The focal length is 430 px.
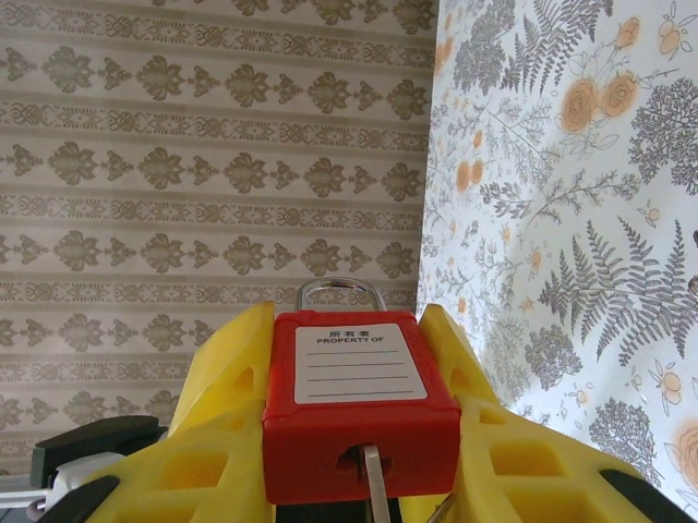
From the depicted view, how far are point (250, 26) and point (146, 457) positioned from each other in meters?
0.746

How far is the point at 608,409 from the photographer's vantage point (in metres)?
0.292

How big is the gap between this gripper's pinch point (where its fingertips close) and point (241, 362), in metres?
0.029

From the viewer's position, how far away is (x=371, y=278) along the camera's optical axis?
0.784m

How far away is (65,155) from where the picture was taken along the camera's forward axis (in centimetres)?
67.0

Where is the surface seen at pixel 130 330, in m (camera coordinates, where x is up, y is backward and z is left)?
(-0.120, -0.732, 0.384)

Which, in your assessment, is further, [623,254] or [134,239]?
[134,239]

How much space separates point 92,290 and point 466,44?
2.264 feet

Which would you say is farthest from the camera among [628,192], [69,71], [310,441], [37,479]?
[69,71]

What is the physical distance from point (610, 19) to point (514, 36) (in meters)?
0.140

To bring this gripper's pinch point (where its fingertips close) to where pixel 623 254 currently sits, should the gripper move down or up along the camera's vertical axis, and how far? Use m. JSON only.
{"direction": "up", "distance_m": 0.040}

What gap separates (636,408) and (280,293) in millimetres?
584

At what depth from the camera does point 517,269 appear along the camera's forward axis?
1.348ft

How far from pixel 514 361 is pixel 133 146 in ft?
2.116

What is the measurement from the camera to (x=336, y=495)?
0.273ft

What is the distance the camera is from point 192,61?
67.7 cm

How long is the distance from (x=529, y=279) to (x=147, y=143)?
61.4 cm

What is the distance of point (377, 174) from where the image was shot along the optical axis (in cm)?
75.3

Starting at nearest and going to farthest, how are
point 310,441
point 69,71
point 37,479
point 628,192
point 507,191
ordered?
point 310,441
point 628,192
point 37,479
point 507,191
point 69,71

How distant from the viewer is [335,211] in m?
0.753

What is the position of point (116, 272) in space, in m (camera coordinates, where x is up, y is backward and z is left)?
(-0.020, -0.713, 0.398)

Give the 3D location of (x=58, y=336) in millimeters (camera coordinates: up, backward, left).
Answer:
(-127, -713, 497)

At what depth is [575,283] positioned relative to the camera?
0.329 m

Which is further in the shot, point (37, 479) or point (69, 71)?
point (69, 71)

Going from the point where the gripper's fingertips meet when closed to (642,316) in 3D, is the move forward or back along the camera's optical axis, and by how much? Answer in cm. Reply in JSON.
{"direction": "forward", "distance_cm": 17.2}

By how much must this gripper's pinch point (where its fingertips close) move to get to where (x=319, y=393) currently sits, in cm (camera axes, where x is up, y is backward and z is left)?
(0.9, 0.9, 0.8)

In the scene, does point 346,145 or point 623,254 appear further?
point 346,145
